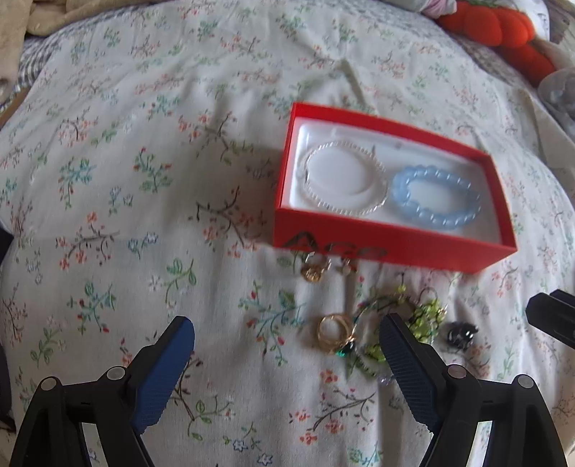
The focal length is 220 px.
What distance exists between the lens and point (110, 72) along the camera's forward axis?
0.258 m

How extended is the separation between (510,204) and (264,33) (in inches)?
16.28

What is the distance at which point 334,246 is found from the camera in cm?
17.6

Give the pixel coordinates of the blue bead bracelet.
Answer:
[437, 199]

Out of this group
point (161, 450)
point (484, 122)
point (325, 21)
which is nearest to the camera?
point (161, 450)

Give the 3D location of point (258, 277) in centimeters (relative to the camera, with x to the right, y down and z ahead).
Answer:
(-2.0, 2.4, 17.8)

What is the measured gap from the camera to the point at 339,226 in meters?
0.148

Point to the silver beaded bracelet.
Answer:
[345, 180]

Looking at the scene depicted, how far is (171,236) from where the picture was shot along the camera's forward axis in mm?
176

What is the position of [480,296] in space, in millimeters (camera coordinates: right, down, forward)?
(173, 49, 186)

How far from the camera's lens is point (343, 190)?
172 mm

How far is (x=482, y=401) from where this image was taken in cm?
5.0

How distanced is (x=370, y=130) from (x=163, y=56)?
1.078 ft

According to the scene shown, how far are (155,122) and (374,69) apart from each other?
0.314 m

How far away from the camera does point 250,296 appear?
17.2 centimetres

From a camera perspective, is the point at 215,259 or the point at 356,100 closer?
the point at 215,259

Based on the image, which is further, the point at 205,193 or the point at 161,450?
the point at 205,193

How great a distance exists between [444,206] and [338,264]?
0.308 ft

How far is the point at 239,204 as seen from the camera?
19.4 centimetres
